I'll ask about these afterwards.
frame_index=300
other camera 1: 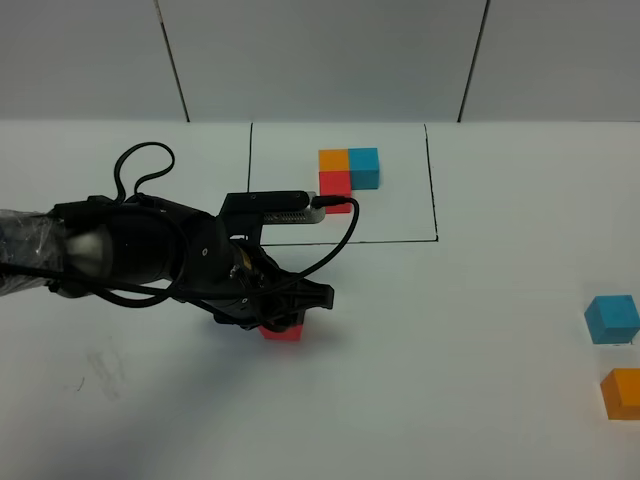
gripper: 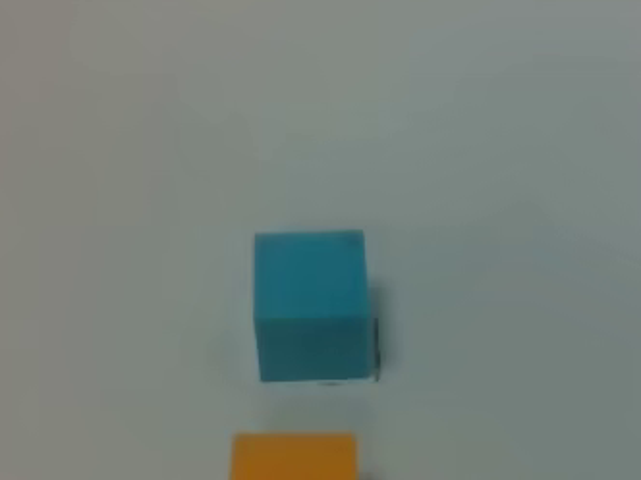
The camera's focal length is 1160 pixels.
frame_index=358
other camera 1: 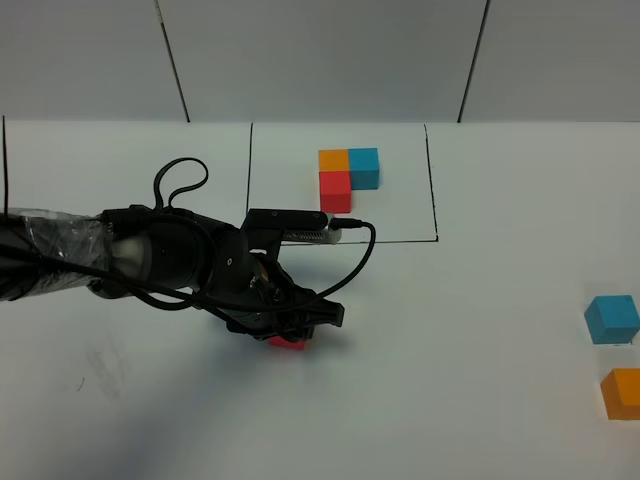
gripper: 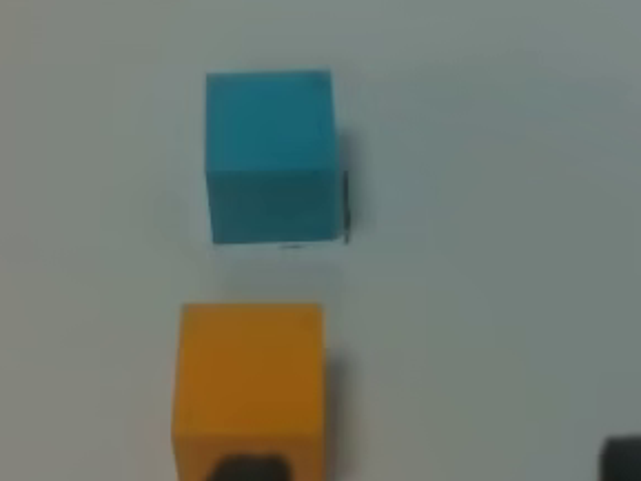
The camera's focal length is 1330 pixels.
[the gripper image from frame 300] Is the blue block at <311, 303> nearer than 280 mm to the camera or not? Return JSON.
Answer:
{"estimate": false}
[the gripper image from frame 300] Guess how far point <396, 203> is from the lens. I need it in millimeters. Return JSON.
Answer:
{"estimate_mm": 494}
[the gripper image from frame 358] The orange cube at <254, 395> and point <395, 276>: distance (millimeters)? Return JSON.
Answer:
{"estimate_mm": 85}
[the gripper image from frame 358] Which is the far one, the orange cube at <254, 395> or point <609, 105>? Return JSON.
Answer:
{"estimate": "point <609, 105>"}
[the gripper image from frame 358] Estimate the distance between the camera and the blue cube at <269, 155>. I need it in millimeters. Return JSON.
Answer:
{"estimate_mm": 402}
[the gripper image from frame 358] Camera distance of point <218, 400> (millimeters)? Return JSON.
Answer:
{"estimate_mm": 357}
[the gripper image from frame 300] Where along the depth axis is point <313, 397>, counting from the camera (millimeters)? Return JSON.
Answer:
{"estimate_mm": 424}
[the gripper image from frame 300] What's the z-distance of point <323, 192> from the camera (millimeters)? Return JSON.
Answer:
{"estimate_mm": 499}
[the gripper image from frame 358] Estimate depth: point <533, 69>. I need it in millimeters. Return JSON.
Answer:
{"estimate_mm": 480}
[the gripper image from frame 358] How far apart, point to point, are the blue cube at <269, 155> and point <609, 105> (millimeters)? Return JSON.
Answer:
{"estimate_mm": 137}
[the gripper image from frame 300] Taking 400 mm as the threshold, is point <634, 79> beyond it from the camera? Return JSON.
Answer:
{"estimate": true}
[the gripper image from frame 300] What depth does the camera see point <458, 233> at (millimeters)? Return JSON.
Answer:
{"estimate_mm": 481}
